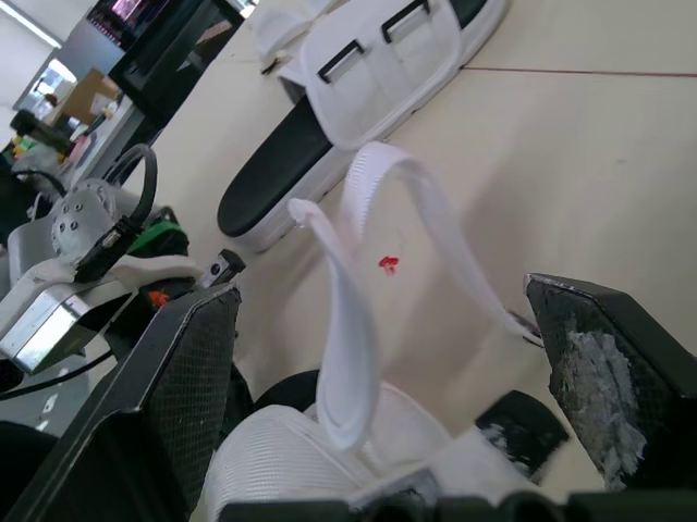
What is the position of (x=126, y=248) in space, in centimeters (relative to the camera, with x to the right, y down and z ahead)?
(-10.4, -0.7, 19.6)

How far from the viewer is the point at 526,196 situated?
193 mm

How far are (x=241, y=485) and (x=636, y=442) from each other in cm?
11.9

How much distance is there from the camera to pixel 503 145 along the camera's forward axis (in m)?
0.217

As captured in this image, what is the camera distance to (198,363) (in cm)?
7.5

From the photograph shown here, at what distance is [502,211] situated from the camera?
0.647 ft

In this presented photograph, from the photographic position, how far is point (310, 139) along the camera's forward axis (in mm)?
294

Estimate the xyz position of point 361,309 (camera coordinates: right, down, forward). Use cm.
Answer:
(0.2, 1.1, 10.1)

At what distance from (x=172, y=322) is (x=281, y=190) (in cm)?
23.0

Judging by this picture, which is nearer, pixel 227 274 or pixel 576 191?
pixel 576 191

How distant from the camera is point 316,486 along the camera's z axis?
0.123 metres

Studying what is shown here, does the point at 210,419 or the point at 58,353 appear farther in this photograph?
the point at 58,353

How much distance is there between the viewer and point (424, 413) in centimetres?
16.3

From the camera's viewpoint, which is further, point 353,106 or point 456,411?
point 353,106

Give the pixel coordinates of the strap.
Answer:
(350, 315)

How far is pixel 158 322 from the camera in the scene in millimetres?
74

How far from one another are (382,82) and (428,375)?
0.178 meters

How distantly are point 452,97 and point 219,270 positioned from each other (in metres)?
0.179
